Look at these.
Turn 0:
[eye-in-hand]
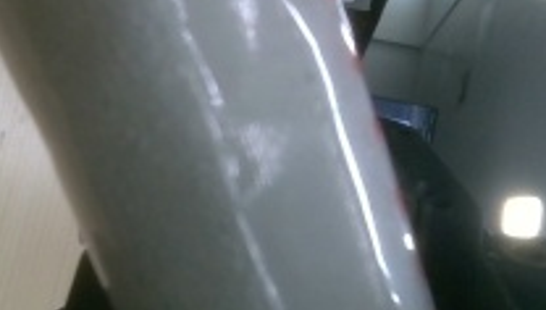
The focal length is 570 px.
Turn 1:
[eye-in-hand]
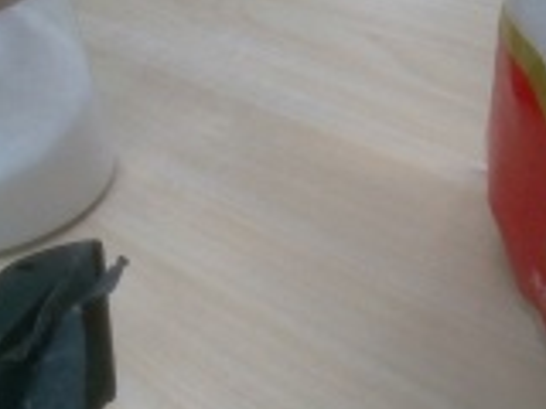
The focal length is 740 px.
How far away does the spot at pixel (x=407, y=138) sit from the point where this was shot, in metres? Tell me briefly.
Roughly 0.26 m from the viewpoint.
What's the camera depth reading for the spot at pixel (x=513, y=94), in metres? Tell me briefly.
Estimated at 0.18 m.
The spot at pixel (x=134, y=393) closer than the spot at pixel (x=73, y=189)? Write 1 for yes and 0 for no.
1
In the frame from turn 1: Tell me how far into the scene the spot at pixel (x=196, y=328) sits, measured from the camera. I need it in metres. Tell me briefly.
Approximately 0.20 m.
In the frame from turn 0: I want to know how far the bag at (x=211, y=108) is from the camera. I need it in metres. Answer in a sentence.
It's roughly 0.06 m from the lens.
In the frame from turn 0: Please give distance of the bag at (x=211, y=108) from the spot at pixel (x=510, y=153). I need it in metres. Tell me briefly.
~3.52 m
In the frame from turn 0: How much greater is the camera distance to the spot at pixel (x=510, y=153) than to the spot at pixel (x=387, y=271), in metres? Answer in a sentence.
That's about 3.25 m.
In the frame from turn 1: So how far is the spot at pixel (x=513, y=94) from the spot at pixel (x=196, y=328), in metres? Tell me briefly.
Roughly 0.10 m.
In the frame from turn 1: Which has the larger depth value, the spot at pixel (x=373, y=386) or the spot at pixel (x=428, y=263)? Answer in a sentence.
That's the spot at pixel (x=428, y=263).
